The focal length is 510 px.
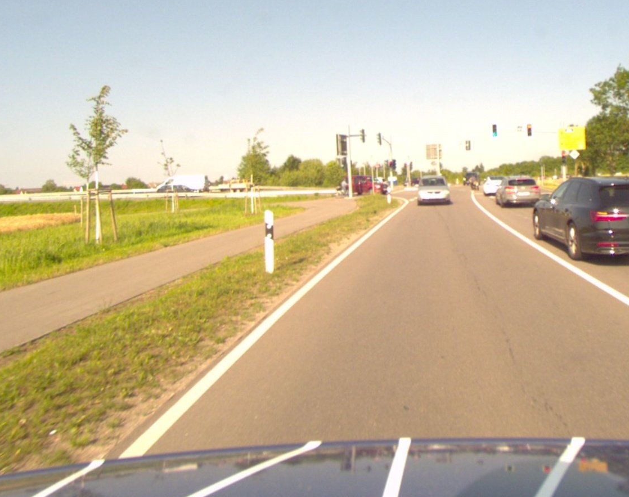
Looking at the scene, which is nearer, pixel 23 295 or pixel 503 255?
pixel 503 255

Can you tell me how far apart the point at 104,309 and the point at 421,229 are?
9.75 metres

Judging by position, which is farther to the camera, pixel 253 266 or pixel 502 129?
pixel 502 129

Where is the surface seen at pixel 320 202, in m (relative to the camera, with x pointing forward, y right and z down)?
(39.95, 0.78, -3.64)

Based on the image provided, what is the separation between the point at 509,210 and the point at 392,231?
8753 millimetres

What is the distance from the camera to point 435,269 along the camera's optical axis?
8978 mm

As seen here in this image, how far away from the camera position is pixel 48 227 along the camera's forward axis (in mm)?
31726

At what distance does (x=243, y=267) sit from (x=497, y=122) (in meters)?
38.9

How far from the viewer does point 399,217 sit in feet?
67.5

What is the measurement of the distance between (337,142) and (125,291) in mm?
33495

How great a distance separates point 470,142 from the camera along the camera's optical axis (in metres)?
66.3

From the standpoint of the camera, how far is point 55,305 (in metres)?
9.33

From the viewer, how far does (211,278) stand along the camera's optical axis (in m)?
10.1

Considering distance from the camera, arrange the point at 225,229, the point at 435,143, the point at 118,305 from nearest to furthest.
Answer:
the point at 118,305
the point at 225,229
the point at 435,143

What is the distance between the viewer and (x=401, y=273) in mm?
8818

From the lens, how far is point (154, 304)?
8633 mm

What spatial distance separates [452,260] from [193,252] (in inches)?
309

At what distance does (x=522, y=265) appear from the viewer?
873 centimetres

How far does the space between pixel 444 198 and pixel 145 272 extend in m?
18.5

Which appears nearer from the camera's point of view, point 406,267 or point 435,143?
point 406,267

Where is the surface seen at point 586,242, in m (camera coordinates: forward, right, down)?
(7.53, 4.32, -0.07)

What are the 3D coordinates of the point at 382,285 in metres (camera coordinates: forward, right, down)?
(8.00, 1.11, 0.56)

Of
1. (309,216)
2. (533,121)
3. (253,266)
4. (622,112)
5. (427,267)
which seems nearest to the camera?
(427,267)
